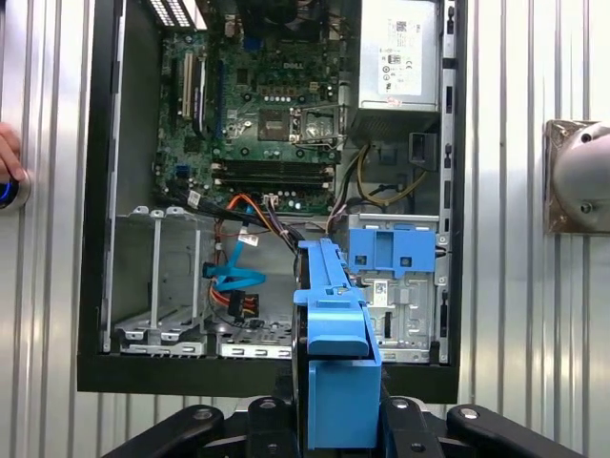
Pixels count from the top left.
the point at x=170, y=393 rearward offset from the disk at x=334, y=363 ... 9.6 in.
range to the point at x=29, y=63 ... 21.0 in.
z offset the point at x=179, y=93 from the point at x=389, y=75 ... 5.5 in.
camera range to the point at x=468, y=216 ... 20.9 in.
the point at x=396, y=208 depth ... 19.7 in.
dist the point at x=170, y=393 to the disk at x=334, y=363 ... 11.8 in.
